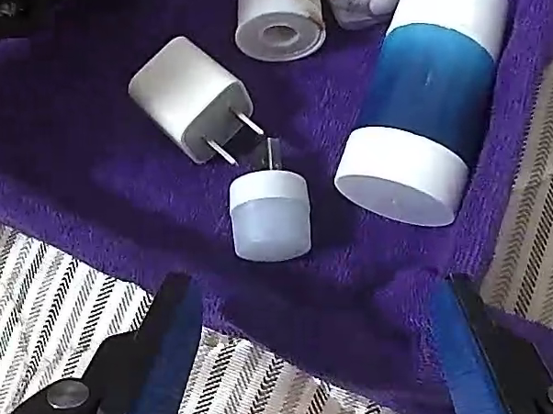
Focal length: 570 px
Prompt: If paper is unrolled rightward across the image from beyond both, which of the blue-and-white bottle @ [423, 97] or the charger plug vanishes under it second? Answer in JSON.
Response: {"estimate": "the blue-and-white bottle"}

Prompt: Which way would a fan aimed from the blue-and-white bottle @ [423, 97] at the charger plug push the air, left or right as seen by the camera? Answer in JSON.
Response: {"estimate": "left"}

